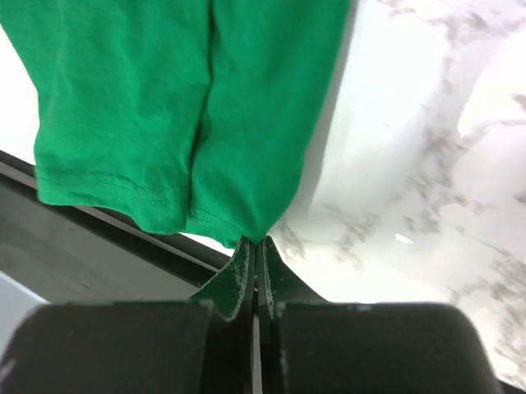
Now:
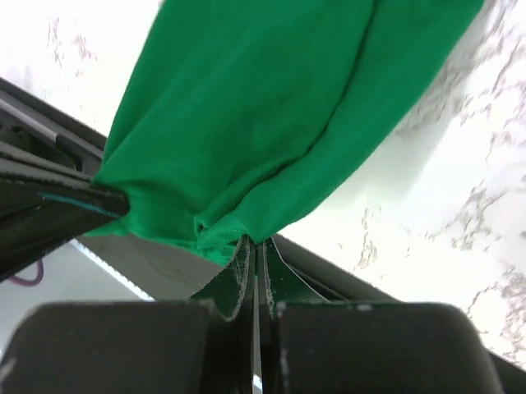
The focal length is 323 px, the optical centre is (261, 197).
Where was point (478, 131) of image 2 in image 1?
[423, 21]
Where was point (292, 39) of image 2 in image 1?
out of view
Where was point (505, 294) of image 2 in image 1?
[499, 295]
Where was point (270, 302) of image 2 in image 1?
on the gripper
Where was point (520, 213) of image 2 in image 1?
[515, 162]
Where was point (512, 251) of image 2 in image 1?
[505, 229]
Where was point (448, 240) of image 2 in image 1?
[400, 220]
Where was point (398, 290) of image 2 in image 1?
[342, 297]
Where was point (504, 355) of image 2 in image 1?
[506, 378]
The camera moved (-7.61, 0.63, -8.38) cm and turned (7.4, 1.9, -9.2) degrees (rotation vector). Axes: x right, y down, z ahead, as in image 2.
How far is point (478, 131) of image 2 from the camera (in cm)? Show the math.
Match in image 1: (423, 21)
Lens distortion: small
Without the rotation = (423, 21) rotated by (-7.4, -1.9, 9.2) degrees = (423, 99)
Parallax in x = 423 - 478 = -55 px
Pixels from centre = 423 - 261 = 162 px
Depth = (focal length · move right - pixels from centre · move ahead) / parallax = (323 · (-7.61) - 162 · (-8.38)) / (-55) = (-2458.03 - (-1357.56)) / (-55) = -1100.47 / (-55) = 20.0 cm
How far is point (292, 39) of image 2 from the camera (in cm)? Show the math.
Match in image 1: out of view, so can't triangulate
Estimated depth ≈ 18.5 cm
